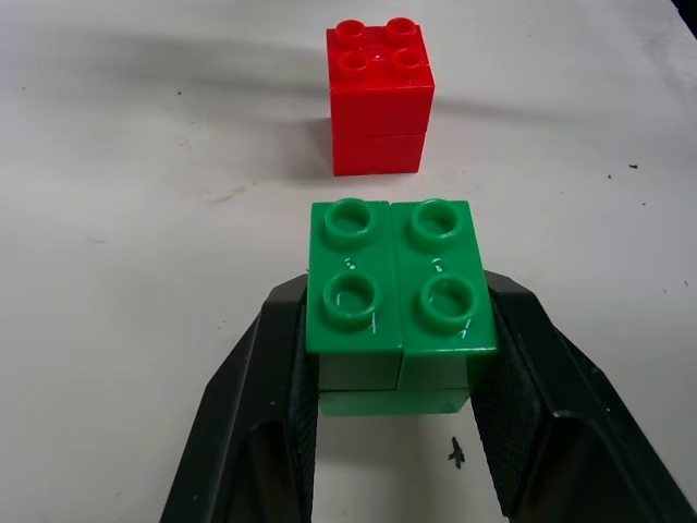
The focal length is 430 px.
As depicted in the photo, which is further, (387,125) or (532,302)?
(387,125)

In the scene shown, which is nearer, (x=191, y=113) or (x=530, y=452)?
(x=530, y=452)

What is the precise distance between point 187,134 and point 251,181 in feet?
0.11

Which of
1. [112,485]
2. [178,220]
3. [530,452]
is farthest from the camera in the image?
[178,220]

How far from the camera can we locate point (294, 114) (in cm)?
16.6

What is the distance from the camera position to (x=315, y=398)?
8.1 centimetres

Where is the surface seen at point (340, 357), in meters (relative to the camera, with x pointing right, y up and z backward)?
(-0.001, -0.016, -0.072)

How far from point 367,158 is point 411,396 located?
0.09 m

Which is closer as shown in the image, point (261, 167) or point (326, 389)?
point (326, 389)

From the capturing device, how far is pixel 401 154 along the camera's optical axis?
0.14 metres

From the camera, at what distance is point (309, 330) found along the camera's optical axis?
7.2 centimetres

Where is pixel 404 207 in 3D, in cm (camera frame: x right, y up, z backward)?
(1.1, 1.1, -8.5)

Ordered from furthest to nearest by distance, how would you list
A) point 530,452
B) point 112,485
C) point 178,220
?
point 178,220 → point 112,485 → point 530,452

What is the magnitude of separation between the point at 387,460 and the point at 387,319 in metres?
0.04

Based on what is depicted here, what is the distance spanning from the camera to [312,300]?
7.5 cm

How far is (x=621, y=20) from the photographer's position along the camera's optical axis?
207mm

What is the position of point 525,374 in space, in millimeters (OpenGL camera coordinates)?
(26, -16, -63)

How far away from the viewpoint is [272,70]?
0.581 feet

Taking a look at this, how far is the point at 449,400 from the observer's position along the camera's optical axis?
9.2 cm

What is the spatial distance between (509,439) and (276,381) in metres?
0.04

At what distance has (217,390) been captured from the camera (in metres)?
0.06

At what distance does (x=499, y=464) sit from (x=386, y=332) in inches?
1.22
